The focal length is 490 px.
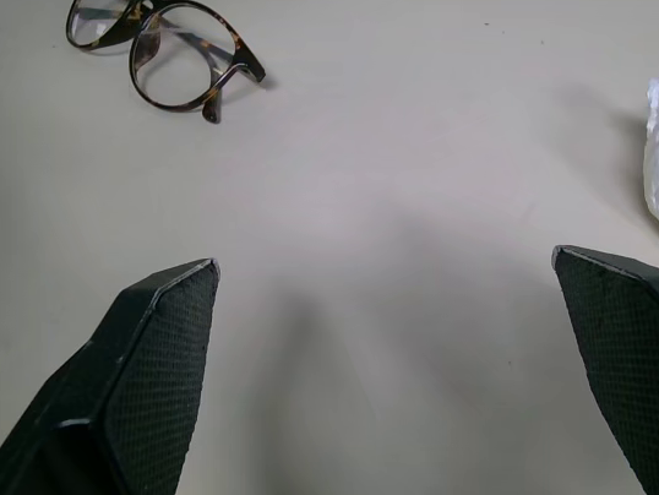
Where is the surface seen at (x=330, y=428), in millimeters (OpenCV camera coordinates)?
(0, 47, 126)

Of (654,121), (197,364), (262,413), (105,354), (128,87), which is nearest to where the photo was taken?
(105,354)

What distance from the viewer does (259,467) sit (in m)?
0.12

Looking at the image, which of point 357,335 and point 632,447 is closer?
point 632,447

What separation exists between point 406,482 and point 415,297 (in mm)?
52

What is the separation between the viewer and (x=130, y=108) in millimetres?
210

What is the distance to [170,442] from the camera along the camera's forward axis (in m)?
0.07

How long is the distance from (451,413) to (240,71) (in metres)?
0.18

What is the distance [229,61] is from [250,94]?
2.8 centimetres

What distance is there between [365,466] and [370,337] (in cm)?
3.5

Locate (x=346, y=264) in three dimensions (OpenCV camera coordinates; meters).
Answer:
(0.006, 0.005, 0.155)

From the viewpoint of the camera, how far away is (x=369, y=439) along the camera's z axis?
0.406ft

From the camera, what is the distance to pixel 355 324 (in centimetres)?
14.4

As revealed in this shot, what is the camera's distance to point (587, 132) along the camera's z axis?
7.60 inches

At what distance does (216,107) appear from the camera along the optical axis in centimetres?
20.9

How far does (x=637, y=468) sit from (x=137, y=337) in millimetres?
76

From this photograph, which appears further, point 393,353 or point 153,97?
point 153,97

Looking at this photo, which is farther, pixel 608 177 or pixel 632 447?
pixel 608 177

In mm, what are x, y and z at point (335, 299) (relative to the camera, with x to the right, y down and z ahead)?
(2, 16, 148)

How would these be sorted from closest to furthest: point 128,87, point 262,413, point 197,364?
point 197,364, point 262,413, point 128,87

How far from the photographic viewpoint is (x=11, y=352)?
14.2cm

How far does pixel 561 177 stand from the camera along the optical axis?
0.584 ft
